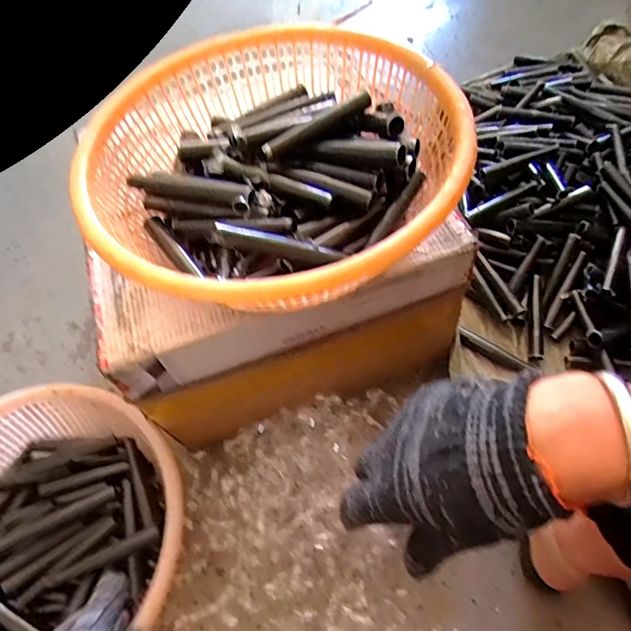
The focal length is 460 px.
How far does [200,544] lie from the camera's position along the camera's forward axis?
0.65m

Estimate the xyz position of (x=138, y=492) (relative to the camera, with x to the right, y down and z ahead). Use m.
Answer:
(-0.245, 0.246, 0.641)

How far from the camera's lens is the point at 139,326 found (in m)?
0.52

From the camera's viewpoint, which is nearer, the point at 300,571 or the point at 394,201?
the point at 394,201

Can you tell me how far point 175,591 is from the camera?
63.6 cm

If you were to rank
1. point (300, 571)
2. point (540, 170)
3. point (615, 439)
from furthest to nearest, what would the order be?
1. point (540, 170)
2. point (300, 571)
3. point (615, 439)

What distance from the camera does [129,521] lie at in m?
0.63

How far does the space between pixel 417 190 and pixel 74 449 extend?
625mm

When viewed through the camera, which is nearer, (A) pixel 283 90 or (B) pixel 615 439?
(B) pixel 615 439

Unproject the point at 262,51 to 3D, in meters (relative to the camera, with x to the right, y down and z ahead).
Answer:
(-0.068, -0.335, 0.586)

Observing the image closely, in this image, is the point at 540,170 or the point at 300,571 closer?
the point at 300,571

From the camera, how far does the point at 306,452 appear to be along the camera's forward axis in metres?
0.63

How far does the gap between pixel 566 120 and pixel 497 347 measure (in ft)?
1.69

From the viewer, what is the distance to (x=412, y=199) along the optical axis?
525 millimetres

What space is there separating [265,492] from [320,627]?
179mm

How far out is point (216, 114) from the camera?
61.8cm

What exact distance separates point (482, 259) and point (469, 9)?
807 mm

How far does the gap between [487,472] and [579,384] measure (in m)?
0.06

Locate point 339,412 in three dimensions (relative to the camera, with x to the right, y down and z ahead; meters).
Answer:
(0.035, 0.140, 0.664)

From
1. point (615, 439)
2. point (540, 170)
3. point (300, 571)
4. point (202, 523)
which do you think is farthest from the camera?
point (540, 170)

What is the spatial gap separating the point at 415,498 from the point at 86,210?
1.289 ft

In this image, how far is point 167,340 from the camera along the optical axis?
19.88 inches

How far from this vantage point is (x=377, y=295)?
22.16 inches
